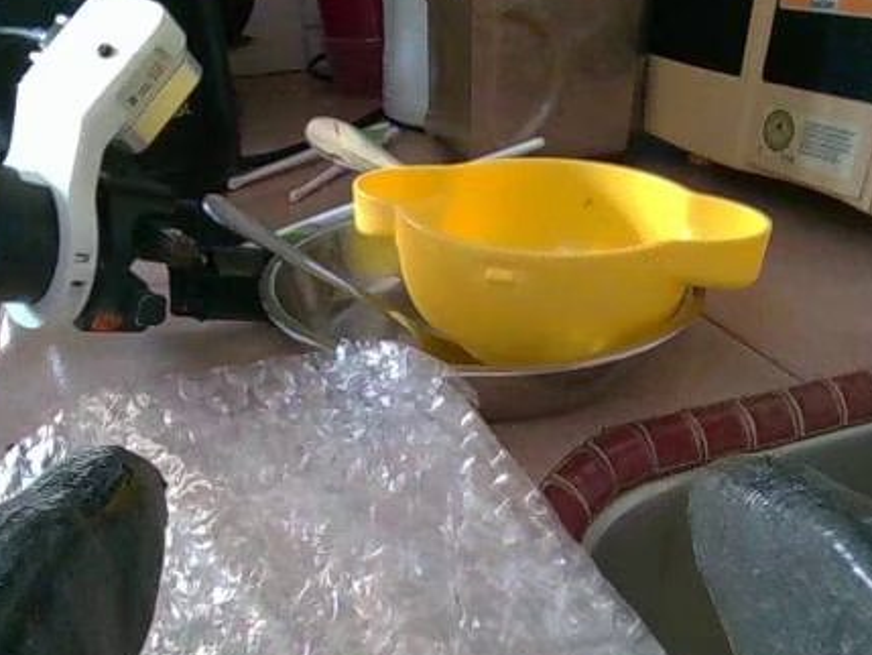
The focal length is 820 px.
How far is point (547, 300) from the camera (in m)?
0.255
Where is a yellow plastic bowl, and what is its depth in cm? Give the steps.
Position in the image: (535, 259)
Opposite edges: (401, 267), (765, 250)
Size in the image = √((765 - 401)² + (267 - 250)²) = 364 px
Actual size ≈ 11.9 cm
Distance from the camera = focal length × actual size / size in the image = 820 × 11.9 / 364 = 26.8 cm
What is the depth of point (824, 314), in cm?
33.2
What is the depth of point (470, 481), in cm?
18.3
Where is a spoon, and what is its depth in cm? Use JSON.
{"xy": [314, 265], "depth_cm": 31.9}
